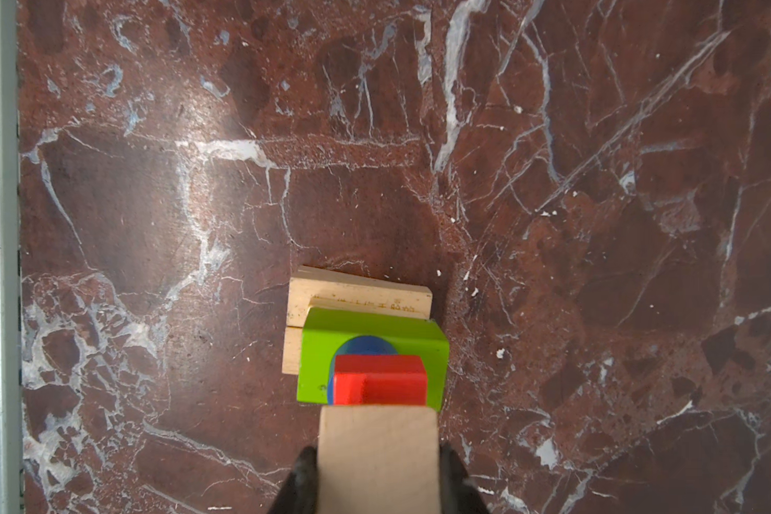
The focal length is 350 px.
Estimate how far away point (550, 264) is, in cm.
21.8
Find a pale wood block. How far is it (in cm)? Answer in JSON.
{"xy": [286, 367], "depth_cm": 18.9}
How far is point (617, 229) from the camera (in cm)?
21.7
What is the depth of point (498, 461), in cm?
23.9
